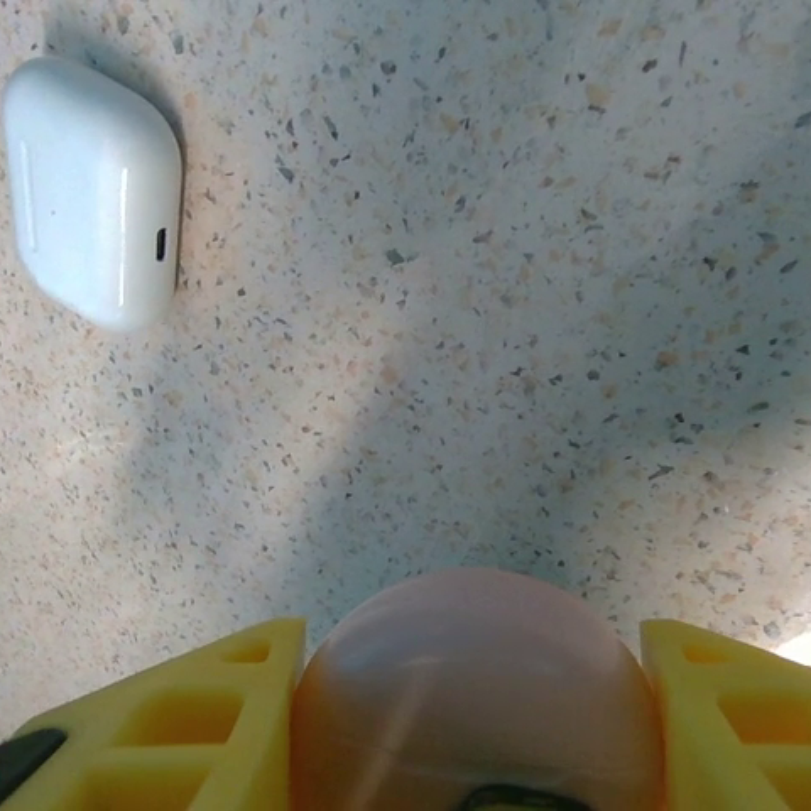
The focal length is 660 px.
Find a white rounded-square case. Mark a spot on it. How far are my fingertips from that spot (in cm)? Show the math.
Where the fingertips would meet: pixel (480, 658), depth ≈ 9.3 cm
White rounded-square case: pixel (97, 190), depth ≈ 14.4 cm
Ahead = object depth - fingertip depth = 14.4 - 9.3 = 5.1 cm
Right of the fingertips ≈ -8.3 cm
Down from the fingertips ≈ -8.3 cm
Straight-line distance = √(ahead² + right² + down²) = √(5.1² + (-8.3)² + (-8.3)²) = 12.8 cm
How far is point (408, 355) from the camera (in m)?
0.14
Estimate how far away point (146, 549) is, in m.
0.24
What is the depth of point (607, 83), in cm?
10.4
